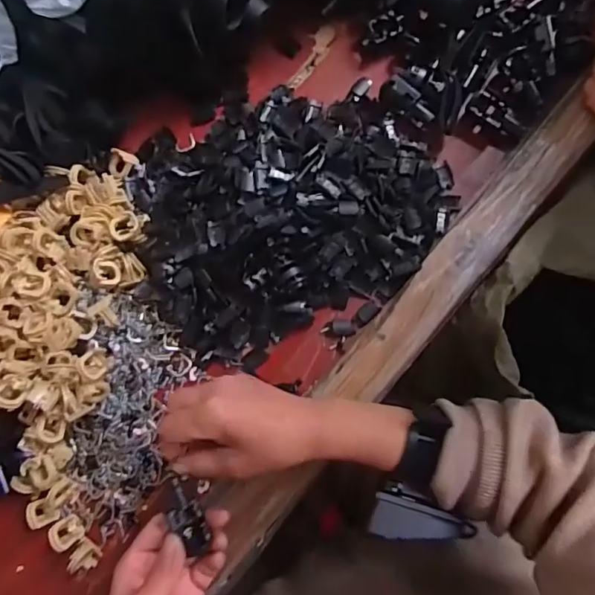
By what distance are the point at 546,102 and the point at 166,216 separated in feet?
1.13

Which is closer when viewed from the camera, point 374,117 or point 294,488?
point 294,488

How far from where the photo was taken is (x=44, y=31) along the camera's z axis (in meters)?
0.39

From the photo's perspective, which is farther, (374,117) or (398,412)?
(374,117)

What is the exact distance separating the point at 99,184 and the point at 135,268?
3.44 inches

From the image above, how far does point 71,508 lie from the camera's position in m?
0.40

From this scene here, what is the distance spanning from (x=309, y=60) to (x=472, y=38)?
5.78 inches

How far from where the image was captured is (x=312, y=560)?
44.2cm

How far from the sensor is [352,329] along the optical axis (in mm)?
405

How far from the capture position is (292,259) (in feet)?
1.29

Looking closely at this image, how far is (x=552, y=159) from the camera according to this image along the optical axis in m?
0.40

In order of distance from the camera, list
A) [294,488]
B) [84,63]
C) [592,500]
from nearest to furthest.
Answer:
[592,500] → [294,488] → [84,63]

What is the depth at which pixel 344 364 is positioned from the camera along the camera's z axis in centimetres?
39.2

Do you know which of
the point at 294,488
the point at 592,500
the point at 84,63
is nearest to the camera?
the point at 592,500

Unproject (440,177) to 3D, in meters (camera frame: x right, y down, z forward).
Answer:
(0.126, -0.106, 0.424)

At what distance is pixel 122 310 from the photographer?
0.41 metres

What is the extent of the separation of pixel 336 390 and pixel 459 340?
0.438 ft

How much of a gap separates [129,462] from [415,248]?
0.983ft

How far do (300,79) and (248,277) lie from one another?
0.20m

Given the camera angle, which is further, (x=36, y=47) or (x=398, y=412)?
(x=36, y=47)

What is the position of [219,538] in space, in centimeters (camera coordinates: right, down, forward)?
(-5.6, 17.3, 34.0)

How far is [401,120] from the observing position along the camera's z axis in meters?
0.42

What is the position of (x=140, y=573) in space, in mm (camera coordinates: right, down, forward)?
(-111, 194, 334)
